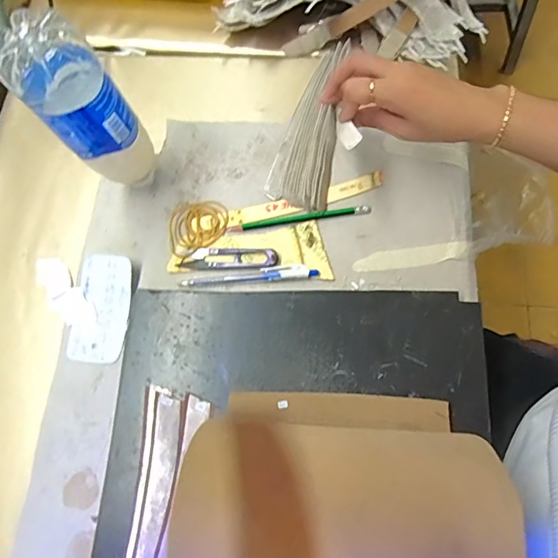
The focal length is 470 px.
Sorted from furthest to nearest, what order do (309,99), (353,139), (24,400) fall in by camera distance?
(309,99) → (24,400) → (353,139)

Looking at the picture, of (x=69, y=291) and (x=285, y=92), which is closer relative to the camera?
(x=69, y=291)

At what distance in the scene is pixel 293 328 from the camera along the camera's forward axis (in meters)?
0.407

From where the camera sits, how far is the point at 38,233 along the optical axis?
50.2 cm

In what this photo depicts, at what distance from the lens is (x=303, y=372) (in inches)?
15.57

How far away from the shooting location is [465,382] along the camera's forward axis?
38.3 cm

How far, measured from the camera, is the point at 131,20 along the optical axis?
1.924 feet

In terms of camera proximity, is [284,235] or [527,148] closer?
[527,148]

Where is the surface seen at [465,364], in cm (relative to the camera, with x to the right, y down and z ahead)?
(15.5, 7.1, 38.7)

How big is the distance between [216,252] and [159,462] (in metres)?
0.197

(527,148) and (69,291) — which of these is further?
(69,291)

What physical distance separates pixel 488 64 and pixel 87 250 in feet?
4.505

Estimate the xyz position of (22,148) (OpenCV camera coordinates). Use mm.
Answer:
(-275, -141, 518)

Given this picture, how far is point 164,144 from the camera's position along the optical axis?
1.717 ft

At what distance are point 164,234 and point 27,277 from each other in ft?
0.462

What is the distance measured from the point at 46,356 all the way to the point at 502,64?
1.471m

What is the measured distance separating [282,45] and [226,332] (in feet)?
1.182

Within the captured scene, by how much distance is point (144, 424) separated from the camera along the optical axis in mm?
396

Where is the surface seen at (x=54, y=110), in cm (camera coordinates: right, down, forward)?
(-16.9, -12.7, 36.0)

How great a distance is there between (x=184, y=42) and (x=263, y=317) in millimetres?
377

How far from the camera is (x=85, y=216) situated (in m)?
0.514

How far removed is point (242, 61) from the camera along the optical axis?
560mm

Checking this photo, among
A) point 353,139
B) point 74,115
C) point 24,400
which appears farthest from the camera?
point 24,400
